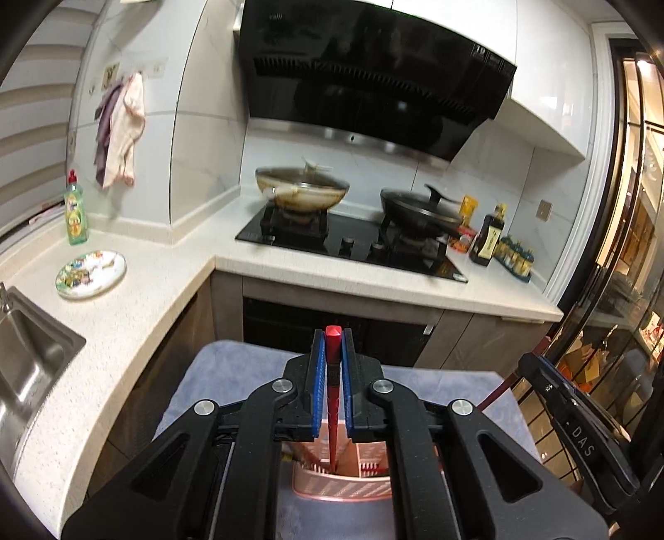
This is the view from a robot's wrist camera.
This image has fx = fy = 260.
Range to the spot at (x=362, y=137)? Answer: 37.4 inches
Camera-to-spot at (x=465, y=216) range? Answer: 44.0 inches
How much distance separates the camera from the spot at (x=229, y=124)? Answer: 30.9 inches
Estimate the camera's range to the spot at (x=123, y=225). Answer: 22.0 inches
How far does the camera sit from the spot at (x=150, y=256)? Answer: 20.8 inches
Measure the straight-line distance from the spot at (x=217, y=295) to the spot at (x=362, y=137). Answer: 31.9 inches
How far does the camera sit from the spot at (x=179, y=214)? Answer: 24.3 inches
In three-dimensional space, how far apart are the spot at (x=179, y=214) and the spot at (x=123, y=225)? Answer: 7.8 inches
